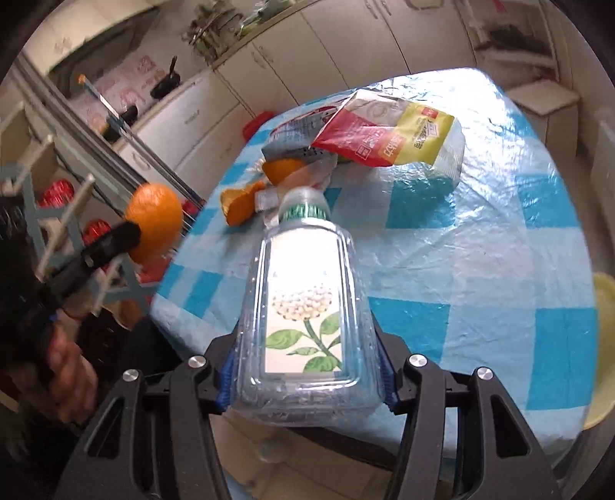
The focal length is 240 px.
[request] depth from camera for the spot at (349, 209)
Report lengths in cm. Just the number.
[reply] 20.6
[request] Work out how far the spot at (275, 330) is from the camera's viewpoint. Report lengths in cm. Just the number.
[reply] 8.9
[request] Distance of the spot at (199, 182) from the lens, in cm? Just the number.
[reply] 124.9
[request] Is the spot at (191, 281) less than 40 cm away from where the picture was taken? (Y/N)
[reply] Y
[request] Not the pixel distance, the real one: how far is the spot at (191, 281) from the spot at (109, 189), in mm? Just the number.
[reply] 579
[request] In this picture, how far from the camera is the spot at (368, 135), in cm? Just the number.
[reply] 17.6
